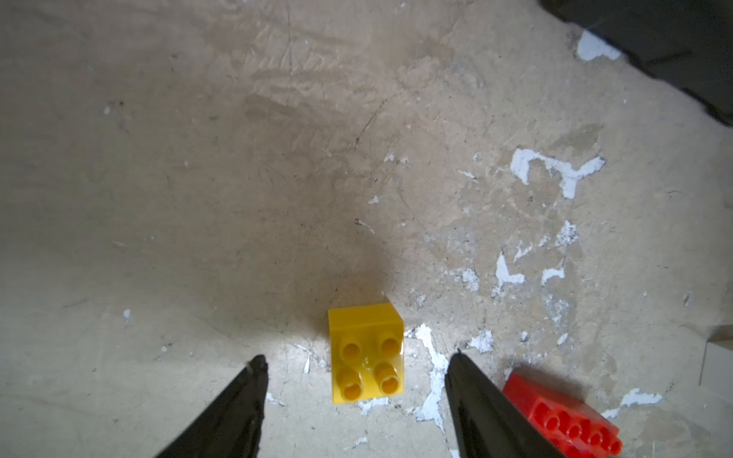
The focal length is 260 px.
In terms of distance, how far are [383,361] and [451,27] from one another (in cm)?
14.4

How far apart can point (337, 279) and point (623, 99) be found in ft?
0.604

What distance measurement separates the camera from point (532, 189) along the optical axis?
0.454 feet

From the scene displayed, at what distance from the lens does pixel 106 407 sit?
0.109 meters

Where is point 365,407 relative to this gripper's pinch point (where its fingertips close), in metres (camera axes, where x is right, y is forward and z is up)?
(0.001, 0.037, -0.038)

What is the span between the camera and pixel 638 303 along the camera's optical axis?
0.531 ft

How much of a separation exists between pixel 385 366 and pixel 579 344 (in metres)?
0.135

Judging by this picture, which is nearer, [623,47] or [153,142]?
[153,142]

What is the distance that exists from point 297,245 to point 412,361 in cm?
8.3

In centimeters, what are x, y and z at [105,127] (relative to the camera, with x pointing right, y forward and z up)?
(-10.0, 9.9, 3.5)

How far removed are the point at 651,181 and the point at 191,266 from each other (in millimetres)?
255

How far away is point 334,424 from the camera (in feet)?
0.427

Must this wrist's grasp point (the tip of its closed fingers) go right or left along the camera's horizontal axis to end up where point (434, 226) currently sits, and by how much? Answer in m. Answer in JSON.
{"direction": "right", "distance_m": 0.035}

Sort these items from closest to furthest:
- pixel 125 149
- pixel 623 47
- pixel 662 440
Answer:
1. pixel 125 149
2. pixel 623 47
3. pixel 662 440

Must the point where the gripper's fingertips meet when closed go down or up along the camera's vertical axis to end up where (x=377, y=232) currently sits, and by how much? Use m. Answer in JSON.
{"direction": "up", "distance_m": 0.047}

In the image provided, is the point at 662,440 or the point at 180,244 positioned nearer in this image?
the point at 180,244

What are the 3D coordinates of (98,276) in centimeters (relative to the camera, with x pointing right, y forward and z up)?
(-10.7, 10.3, -2.0)

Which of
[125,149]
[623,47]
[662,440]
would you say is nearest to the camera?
[125,149]

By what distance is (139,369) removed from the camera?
11.0 centimetres

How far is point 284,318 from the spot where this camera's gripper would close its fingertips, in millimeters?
45

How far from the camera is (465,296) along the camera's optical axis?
0.137 metres

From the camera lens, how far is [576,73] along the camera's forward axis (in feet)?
0.447

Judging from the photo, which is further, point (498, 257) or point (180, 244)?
point (498, 257)

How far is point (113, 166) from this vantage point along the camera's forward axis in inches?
3.95

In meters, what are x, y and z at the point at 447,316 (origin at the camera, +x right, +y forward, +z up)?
(0.044, 0.136, -0.045)

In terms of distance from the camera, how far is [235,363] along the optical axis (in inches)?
4.62
